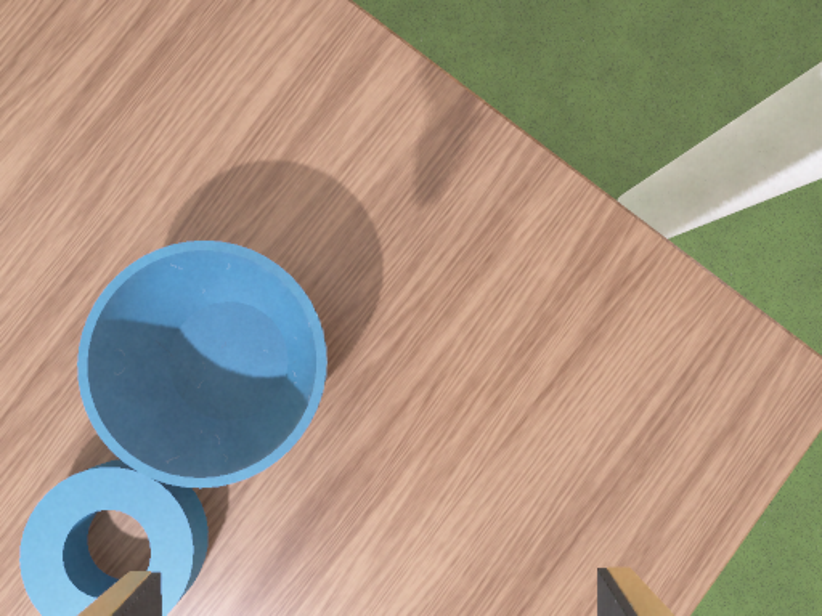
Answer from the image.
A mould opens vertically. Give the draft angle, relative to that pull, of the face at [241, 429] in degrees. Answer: 41
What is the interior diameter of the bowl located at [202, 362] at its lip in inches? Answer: 3
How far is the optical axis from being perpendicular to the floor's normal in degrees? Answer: 86
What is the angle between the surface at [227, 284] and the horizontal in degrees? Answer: 53
